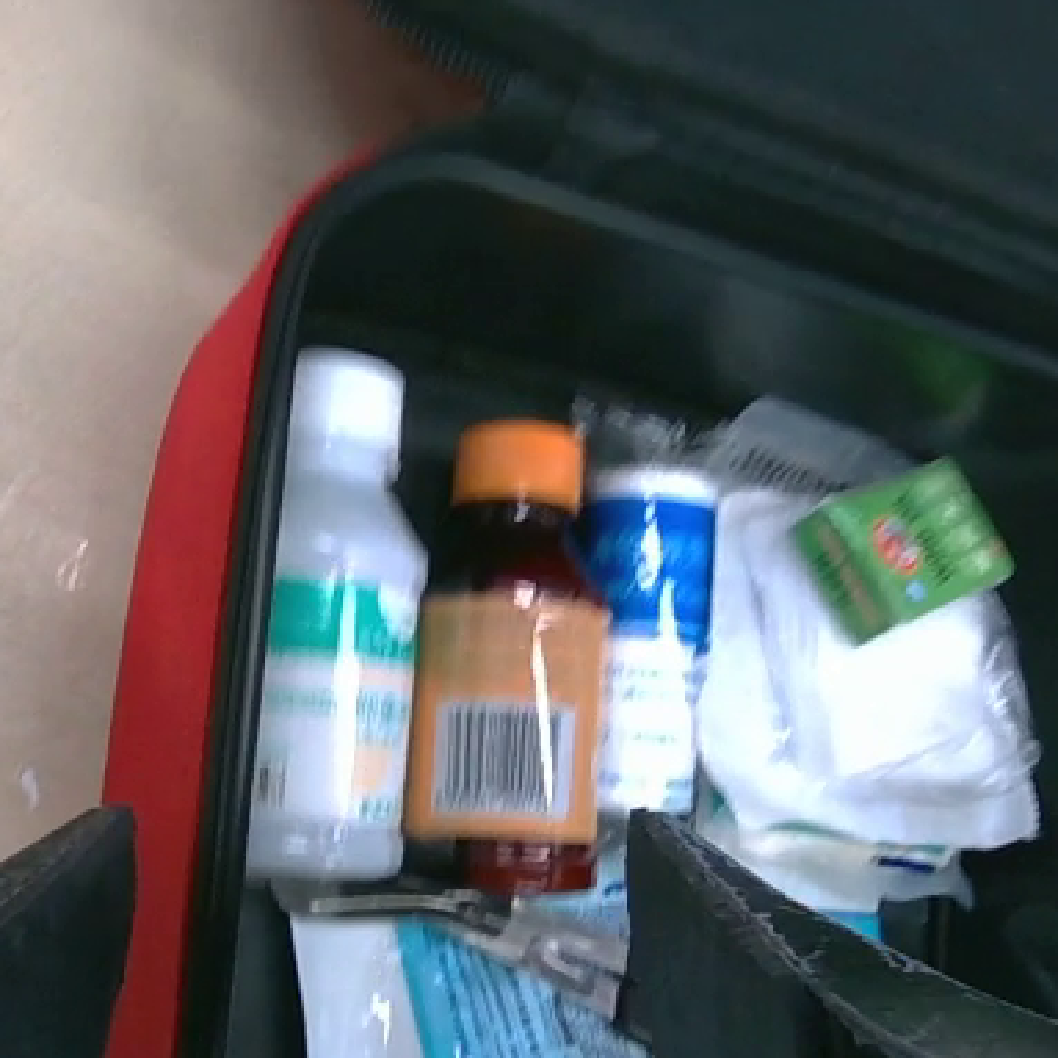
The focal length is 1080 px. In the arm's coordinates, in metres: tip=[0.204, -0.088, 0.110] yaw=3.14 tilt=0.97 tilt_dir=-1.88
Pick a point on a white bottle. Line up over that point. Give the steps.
White bottle: at (349, 575)
Spot straight below the gripper: (250, 801)
Error right in the picture ≈ 0.018 m
Error up in the picture ≈ 0.044 m
Picture right, in the arm's axes = (cos(yaw), sin(yaw)) = (cos(3.14), sin(3.14)) = (-1.000, 0.002)
Picture up, in the arm's axes = (-sin(yaw), cos(yaw)) = (-0.002, -1.000)
Move = error right × picture right + error up × picture up = 0.018 × (-1.000, 0.002) + 0.044 × (-0.002, -1.000) = (-0.018, -0.044) m
New position = tip + move = (0.204, -0.088) + (-0.018, -0.044) = (0.186, -0.132) m
Distance to move = √((-0.018)² + (-0.044)²) = 0.048 m
Lined up before the move (within 0.02 m)? 0.048 ≥ 0.02, so no
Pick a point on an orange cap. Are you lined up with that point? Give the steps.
Orange cap: at (509, 459)
Spot straight below the gripper: (250, 801)
Error right in the picture ≈ 0.058 m
Error up in the picture ≈ 0.073 m
Picture right, in the arm's axes = (cos(yaw), sin(yaw)) = (cos(3.14), sin(3.14)) = (-1.000, 0.002)
Picture up, in the arm's axes = (-sin(yaw), cos(yaw)) = (-0.002, -1.000)
Move = error right × picture right + error up × picture up = 0.058 × (-1.000, 0.002) + 0.073 × (-0.002, -1.000) = (-0.058, -0.073) m
New position = tip + move = (0.204, -0.088) + (-0.058, -0.073) = (0.146, -0.161) m
Distance to move = √((-0.058)² + (-0.073)²) = 0.093 m
Lined up (within 0.02 m)? 0.093 ≥ 0.02, so no
